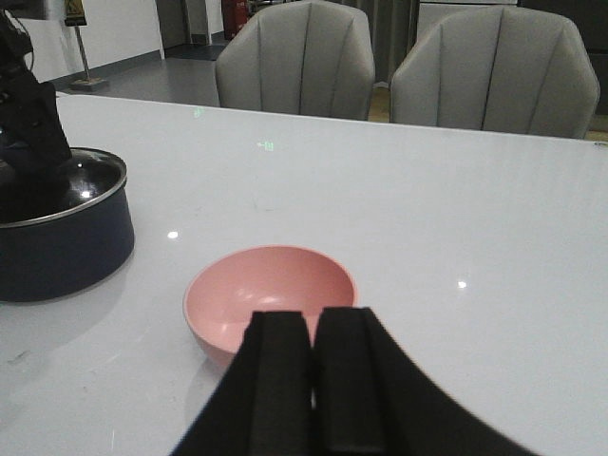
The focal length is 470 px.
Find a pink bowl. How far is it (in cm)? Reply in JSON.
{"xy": [273, 277], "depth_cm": 42.7}
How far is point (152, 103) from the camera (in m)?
1.038
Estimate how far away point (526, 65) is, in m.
1.172
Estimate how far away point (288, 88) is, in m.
1.442
